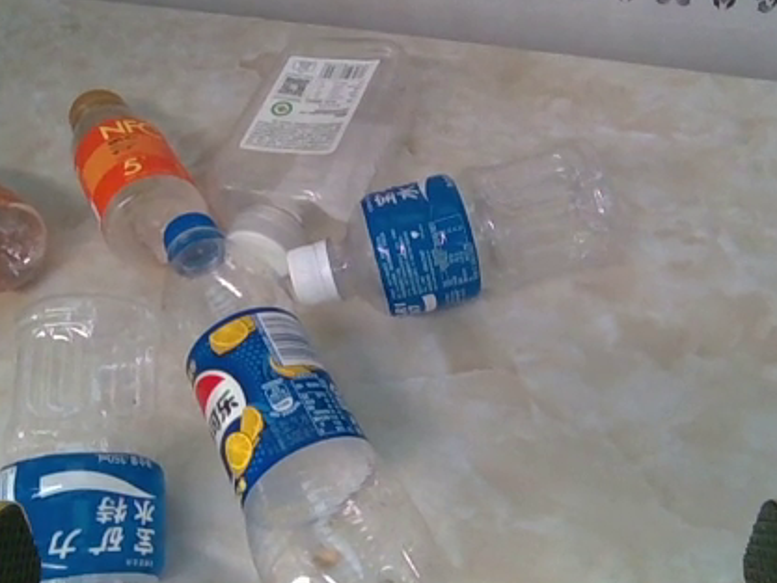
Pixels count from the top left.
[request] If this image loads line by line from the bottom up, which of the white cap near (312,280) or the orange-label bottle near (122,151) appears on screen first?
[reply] The white cap.
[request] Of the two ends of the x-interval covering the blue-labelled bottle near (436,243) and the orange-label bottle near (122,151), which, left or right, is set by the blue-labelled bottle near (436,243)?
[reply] Right.
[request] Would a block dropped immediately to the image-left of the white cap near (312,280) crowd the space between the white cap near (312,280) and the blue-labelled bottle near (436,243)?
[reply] No.
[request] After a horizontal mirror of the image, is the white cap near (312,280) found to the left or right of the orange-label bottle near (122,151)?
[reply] Left.
